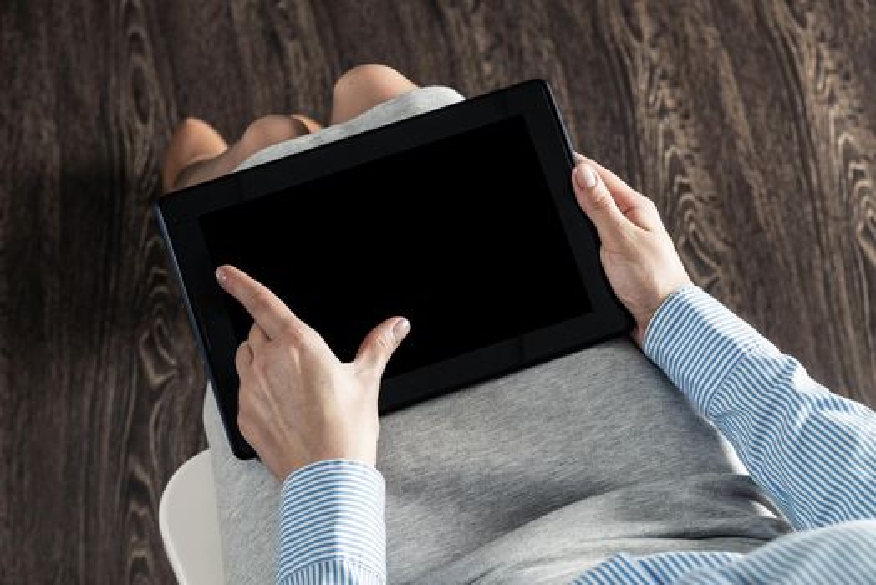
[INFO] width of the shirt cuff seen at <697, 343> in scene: 6.0 cm
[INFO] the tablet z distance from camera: 91.0 cm
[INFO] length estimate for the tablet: 26.1 cm
